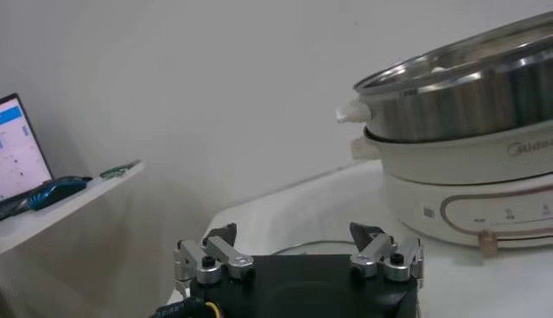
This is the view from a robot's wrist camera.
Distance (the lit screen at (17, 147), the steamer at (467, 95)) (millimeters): 958
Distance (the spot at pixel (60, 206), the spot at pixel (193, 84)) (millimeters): 402
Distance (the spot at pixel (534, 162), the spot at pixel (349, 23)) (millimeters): 502
